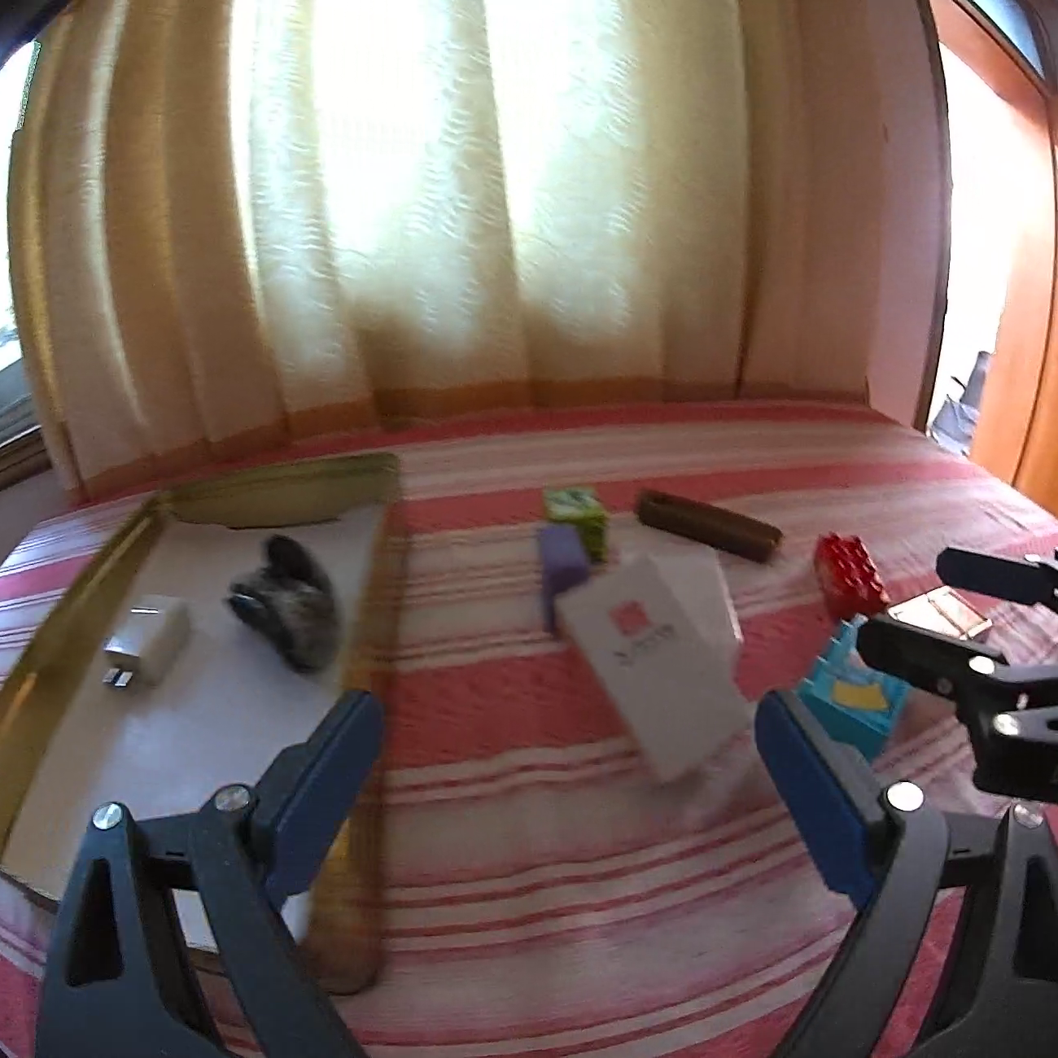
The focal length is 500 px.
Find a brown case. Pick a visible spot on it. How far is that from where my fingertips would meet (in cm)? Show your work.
Where the fingertips would meet: at (566, 686), depth ≈ 13.1 cm
Brown case: at (706, 524), depth ≈ 29.9 cm
Forward = object depth − fingertip depth = 29.9 − 13.1 = 16.8 cm
Right of the fingertips ≈ 8.7 cm
Down from the fingertips ≈ -5.5 cm
Straight-line distance = √(forward² + right² + down²) = √(16.8² + 8.7² + (-5.5)²) = 19.7 cm
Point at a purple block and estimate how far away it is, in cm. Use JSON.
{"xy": [563, 559], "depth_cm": 22.2}
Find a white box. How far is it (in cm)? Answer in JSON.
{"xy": [654, 643], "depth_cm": 17.0}
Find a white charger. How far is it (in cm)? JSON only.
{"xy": [147, 640], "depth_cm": 17.9}
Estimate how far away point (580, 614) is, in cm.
17.5
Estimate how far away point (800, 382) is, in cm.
58.8
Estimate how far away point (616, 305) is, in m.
0.46
